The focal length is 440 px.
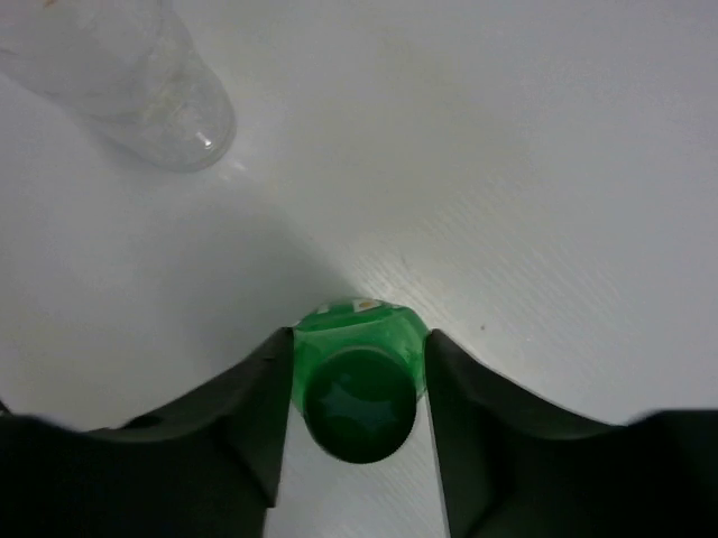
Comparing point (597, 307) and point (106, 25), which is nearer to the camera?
point (106, 25)

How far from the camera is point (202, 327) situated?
0.871 ft

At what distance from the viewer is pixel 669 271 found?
0.912 ft

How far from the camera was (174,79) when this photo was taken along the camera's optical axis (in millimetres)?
183

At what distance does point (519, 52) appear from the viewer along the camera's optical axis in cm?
28.6

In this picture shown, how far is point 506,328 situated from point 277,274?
144 millimetres

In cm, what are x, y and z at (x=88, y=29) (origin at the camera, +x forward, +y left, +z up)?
(13.6, 8.7, 7.6)

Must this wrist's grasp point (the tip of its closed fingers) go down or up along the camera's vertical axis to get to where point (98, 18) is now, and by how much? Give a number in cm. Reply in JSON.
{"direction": "up", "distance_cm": 10.2}

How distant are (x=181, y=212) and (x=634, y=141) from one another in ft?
0.96

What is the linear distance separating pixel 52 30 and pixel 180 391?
0.20 meters

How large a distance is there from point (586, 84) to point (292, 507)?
0.32 m

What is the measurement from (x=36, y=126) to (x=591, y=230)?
0.35 metres

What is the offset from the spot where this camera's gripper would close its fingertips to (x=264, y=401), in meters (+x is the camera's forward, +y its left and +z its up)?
(-0.048, 0.021, -0.008)

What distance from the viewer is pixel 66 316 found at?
0.26 m

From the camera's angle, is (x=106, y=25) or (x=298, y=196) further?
(x=298, y=196)

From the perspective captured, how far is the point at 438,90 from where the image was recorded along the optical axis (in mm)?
282

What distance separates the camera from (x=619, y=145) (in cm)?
28.3

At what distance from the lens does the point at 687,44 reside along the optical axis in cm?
29.0

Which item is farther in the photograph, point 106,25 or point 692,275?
point 692,275

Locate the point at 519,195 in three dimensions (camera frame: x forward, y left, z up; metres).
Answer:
(0.278, -0.097, 0.050)

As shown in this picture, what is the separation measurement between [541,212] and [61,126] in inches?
12.03

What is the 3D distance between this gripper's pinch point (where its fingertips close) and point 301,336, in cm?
2.2

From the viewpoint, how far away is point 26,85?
151 mm

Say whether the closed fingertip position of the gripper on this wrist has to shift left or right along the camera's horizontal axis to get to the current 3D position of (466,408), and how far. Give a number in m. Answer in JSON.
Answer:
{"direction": "right", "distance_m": 0.022}

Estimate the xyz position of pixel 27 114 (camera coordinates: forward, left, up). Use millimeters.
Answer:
(272, 212, 100)
